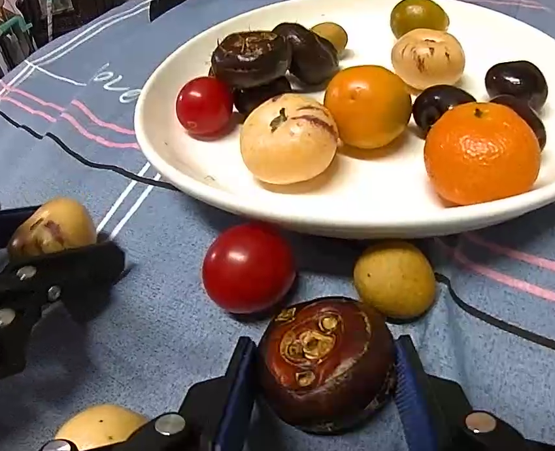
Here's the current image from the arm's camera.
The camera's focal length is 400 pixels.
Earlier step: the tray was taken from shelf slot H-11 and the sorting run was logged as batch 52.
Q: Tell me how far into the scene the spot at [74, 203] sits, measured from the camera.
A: Approx. 0.161 metres
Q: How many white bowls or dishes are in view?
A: There is one white dish in view.
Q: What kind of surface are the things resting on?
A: A blue-grey cloth with printed lines
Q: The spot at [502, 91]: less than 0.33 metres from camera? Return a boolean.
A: True
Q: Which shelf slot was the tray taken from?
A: Slot H-11
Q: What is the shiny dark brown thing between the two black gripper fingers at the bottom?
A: It is a round, glossy dark brown object that looks like a fruit, with lighter tan marks on its top.
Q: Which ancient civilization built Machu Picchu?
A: The Inca
